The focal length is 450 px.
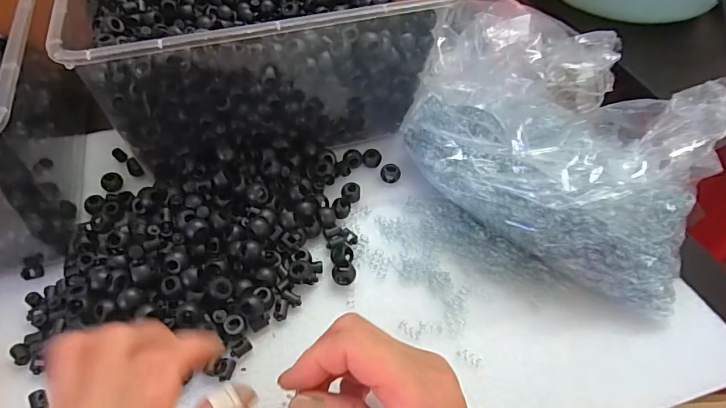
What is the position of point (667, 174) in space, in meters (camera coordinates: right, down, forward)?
(0.197, -0.019, 0.313)

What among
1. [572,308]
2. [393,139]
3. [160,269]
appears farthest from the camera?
[393,139]

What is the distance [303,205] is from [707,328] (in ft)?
0.994

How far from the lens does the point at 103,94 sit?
31.4cm

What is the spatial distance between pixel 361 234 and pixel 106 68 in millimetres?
231

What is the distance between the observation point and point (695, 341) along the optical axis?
1.115ft

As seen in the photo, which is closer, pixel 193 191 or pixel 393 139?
pixel 193 191

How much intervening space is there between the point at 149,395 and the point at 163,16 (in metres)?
0.317

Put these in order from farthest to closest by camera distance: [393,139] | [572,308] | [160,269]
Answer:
[393,139] → [572,308] → [160,269]

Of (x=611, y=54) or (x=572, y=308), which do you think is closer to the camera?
(x=572, y=308)

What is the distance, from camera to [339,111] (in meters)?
0.394

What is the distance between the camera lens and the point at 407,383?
0.209 meters

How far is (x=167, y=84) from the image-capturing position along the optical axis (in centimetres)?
31.8

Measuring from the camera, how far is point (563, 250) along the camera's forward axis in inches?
13.33

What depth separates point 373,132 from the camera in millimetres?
441

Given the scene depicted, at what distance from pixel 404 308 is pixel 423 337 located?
0.024 m

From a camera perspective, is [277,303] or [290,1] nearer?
[277,303]

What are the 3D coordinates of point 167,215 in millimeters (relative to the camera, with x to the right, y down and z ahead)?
(-150, 9, 336)

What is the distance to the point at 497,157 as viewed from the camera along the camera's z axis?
0.360m

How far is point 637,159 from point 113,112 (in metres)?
0.376

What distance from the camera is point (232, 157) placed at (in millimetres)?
369

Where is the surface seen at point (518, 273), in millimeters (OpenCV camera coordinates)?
(116, 52, 356)

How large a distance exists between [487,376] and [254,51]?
278 millimetres
